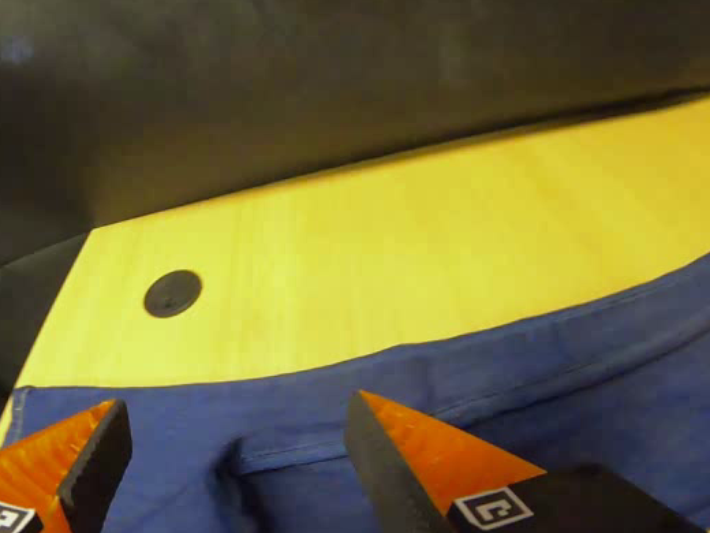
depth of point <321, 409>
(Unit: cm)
20.9
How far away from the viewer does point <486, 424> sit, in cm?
18.8
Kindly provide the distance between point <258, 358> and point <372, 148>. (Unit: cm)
26.4
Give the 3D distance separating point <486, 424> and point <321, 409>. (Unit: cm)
8.2
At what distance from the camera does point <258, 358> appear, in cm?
25.5
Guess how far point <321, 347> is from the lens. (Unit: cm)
25.5
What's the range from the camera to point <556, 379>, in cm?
19.4
